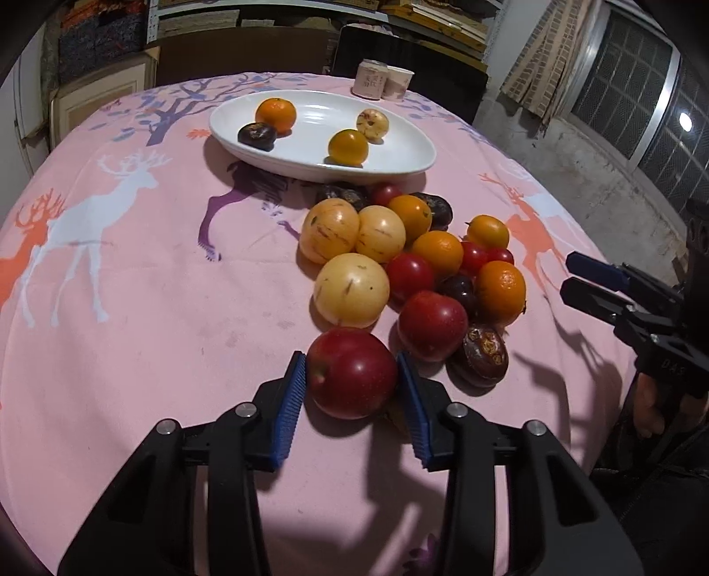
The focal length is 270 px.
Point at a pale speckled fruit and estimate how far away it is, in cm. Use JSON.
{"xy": [350, 293], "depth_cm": 13.4}
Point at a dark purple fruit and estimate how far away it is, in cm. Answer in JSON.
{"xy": [257, 134], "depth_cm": 21.7}
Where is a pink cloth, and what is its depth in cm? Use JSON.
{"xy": [156, 331], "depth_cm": 12.2}
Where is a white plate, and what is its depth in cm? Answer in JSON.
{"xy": [395, 153], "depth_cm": 29.7}
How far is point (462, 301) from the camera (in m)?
0.16
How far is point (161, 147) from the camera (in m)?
0.23
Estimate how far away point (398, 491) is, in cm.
10.3
